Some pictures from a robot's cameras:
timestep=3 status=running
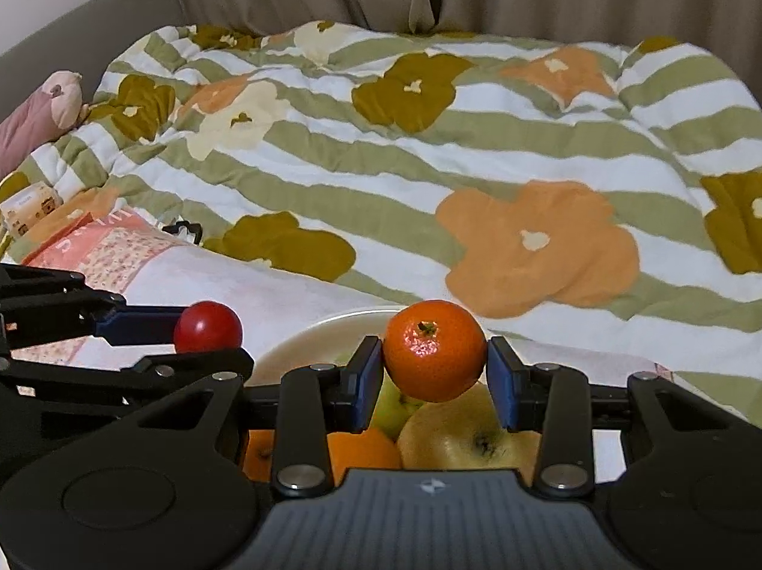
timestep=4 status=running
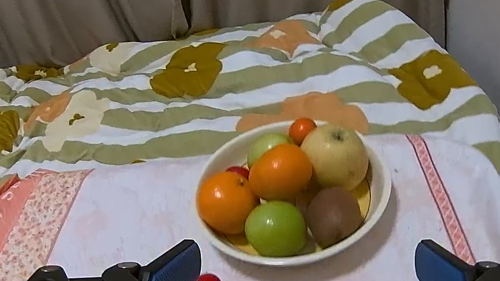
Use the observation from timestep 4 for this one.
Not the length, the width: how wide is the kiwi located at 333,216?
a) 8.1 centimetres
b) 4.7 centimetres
b) 4.7 centimetres
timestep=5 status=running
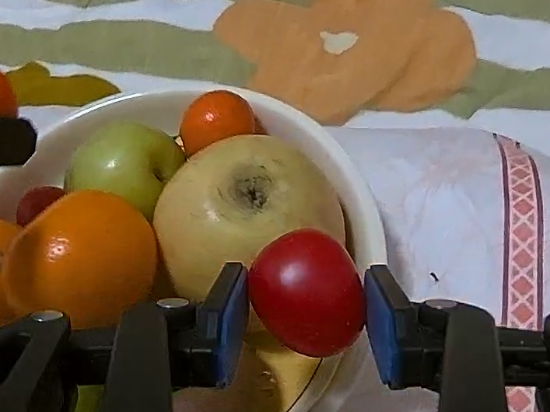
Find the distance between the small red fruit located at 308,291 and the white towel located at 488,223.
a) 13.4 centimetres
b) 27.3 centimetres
a) 13.4 centimetres
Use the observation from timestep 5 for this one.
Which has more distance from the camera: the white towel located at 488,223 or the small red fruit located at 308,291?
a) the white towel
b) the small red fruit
a) the white towel
